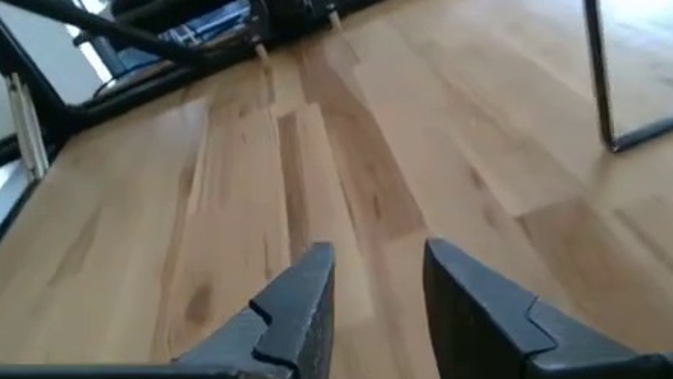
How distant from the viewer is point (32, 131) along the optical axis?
2.097 ft

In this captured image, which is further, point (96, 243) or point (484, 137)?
point (96, 243)

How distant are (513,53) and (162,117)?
42.8cm

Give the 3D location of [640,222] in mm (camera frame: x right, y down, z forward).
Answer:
(152, 16, 246)

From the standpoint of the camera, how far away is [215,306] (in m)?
0.310

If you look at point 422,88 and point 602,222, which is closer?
point 602,222

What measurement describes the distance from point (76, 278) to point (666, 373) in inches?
17.19

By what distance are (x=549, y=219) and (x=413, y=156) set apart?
0.115 meters

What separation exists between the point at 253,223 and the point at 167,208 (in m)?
0.112

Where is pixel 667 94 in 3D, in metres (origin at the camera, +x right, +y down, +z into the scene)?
(0.211, -0.061, 0.310)

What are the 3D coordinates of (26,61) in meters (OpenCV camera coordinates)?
(-0.416, -0.172, 0.644)

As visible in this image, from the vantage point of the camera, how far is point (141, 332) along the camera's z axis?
0.316 meters

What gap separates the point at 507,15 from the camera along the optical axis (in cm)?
48.6

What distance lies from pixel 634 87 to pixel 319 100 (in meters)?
0.274

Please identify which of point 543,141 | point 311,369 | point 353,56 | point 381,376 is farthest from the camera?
point 353,56

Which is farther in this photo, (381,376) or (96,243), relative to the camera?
(96,243)

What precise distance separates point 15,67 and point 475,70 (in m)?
0.591

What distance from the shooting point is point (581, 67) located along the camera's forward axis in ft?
1.207

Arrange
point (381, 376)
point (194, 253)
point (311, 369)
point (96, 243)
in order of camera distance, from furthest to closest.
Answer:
1. point (96, 243)
2. point (194, 253)
3. point (381, 376)
4. point (311, 369)

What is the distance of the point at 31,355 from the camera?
34.1 centimetres

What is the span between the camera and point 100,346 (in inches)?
12.63

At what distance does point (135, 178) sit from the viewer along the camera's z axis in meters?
0.508

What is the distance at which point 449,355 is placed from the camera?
86mm
